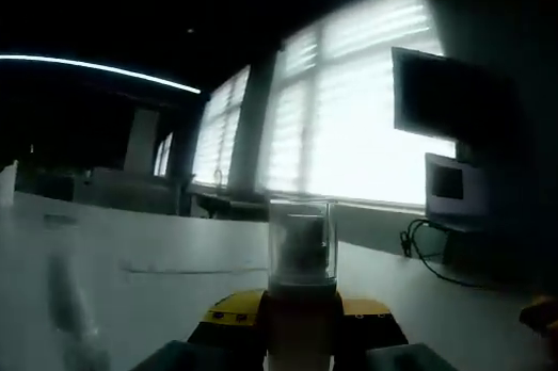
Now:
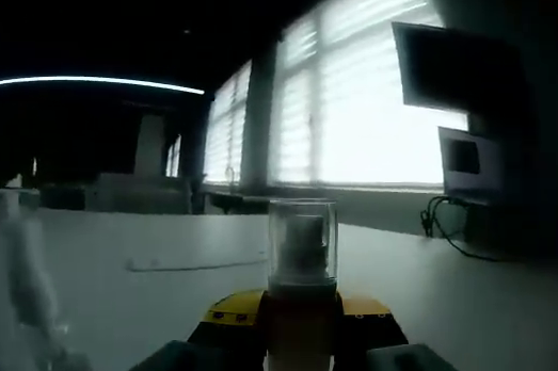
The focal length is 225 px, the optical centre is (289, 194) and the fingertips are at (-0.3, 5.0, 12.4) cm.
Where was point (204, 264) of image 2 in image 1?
[196, 269]
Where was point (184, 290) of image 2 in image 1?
[178, 293]
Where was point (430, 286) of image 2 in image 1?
[407, 305]
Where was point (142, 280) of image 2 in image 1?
[137, 281]
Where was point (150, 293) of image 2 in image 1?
[146, 294]
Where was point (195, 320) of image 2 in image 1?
[194, 321]
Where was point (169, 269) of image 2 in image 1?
[161, 271]
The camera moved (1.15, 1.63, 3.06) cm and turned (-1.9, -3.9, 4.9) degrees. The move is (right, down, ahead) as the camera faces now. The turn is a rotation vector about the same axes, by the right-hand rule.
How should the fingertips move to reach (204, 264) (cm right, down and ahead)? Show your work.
In image 1: (196, 269)
Lens distortion: too large to triangulate
Estimated depth ≈ 33.4 cm
Right of the camera ≈ -13.7 cm
Down from the camera ≈ 11.5 cm
From the fingertips = (right, down, depth) - fingertips = (-13.7, 11.5, 33.4) - (-0.3, 5.0, 12.4) = (-13.4, 6.5, 21.0) cm
Between the fingers? no
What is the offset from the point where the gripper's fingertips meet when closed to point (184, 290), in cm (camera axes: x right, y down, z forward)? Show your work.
In image 1: (178, 293)
Lens distortion: significant, but it mostly cancels in the depth
Without the rotation = (178, 293) rotated by (1.9, 3.9, -4.9) degrees = (206, 290)
Parallax in x = 206 - 184 = 22 px
Pixels from centre = 206 - 289 = -83 px
Depth = (focal length × move right - pixels from centre × move ahead) / parallax = (225 × 1.15 - (-83) × 3.06) / 22 = (258.75 - (-253.98)) / 22 = 512.73 / 22 = 23.3 cm
Right of the camera ≈ -12.7 cm
Down from the camera ≈ 11.7 cm
From the fingertips = (right, down, depth) - fingertips = (-12.7, 11.7, 23.3) - (-0.3, 5.0, 12.4) = (-12.4, 6.7, 10.9) cm
Between the fingers? no
